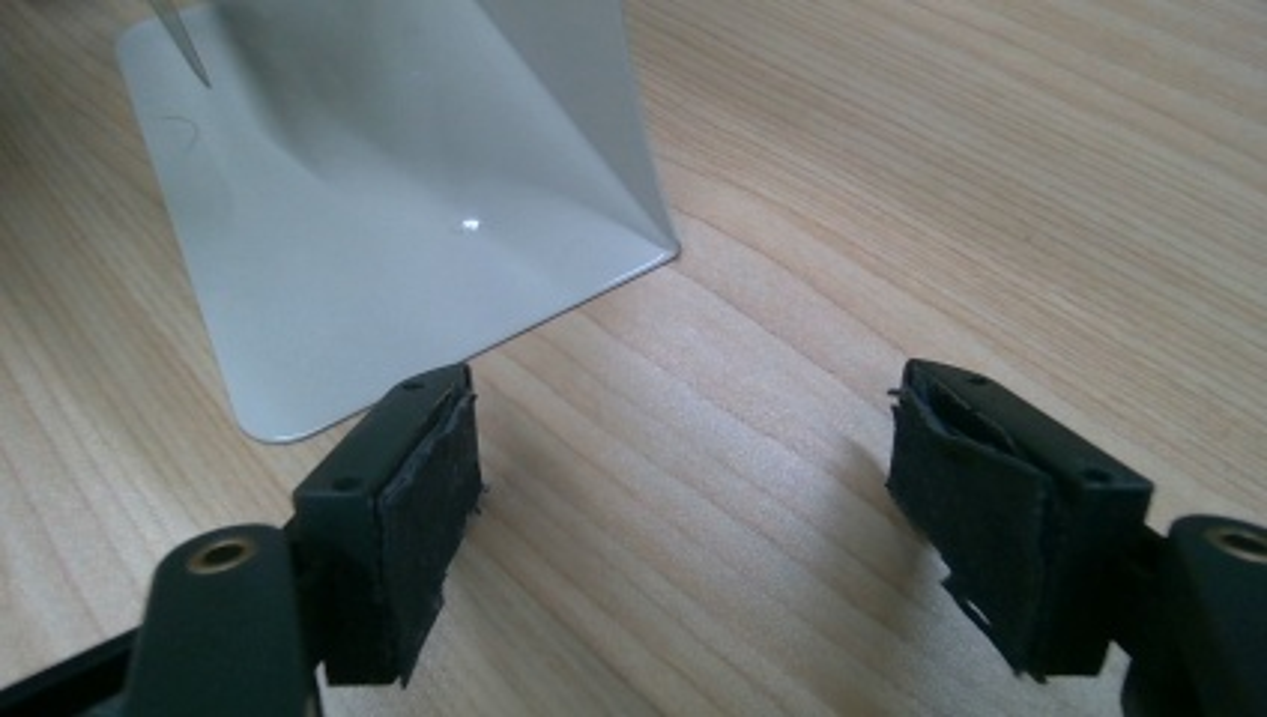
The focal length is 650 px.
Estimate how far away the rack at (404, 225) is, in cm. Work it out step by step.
Physical size ≈ 10.3 cm
Edges: (180, 243), (636, 88)
Size in pixels = √((636 - 180)² + (243 - 88)²) = 482 px
Distance from the camera = focal length × physical size / size in pixels = 650 × 10.3 / 482 = 13.9 cm
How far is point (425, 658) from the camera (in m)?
0.093
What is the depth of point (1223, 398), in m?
0.114
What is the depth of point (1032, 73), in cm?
15.8
